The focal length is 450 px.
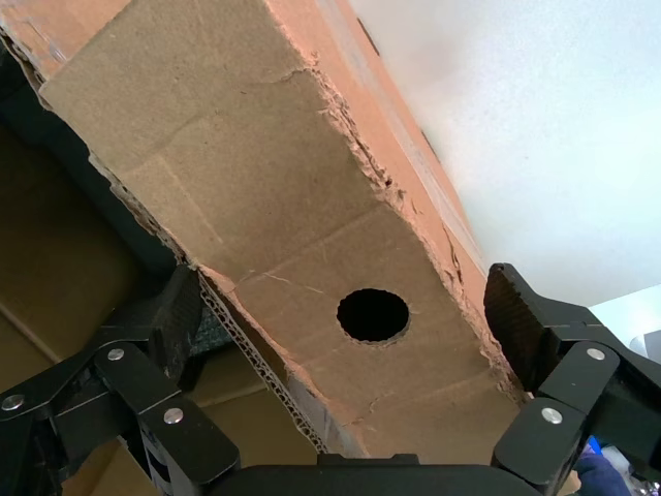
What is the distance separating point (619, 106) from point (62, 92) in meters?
0.36

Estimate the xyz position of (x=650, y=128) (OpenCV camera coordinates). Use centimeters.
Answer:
(23.5, -8.8, 34.2)

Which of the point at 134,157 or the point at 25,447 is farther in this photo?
the point at 134,157

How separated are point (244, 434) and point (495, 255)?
0.28 m

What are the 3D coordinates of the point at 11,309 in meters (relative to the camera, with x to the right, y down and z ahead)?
(-0.281, 0.054, 0.378)

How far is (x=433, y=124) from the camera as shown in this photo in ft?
1.13

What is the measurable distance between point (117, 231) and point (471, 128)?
35.7cm

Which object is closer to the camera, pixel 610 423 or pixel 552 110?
pixel 610 423

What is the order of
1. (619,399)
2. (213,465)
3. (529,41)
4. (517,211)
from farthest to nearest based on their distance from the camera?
(517,211)
(529,41)
(619,399)
(213,465)

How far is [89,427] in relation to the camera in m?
0.10

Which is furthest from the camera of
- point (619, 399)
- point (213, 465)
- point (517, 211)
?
point (517, 211)

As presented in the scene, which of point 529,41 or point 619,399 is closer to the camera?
point 619,399

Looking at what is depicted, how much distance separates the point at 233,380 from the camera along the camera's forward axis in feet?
1.46

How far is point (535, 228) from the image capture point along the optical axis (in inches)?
15.44

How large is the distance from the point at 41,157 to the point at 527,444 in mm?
472

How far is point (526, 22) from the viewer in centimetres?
30.2

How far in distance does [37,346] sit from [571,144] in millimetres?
479

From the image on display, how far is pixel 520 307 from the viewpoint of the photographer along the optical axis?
0.443ft

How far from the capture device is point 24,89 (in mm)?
354

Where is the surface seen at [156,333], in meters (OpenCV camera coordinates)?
(-0.046, 0.022, 0.116)

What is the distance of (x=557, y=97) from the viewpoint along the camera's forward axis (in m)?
0.33

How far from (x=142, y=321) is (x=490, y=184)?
1.038 feet

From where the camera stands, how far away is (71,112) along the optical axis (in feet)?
0.35
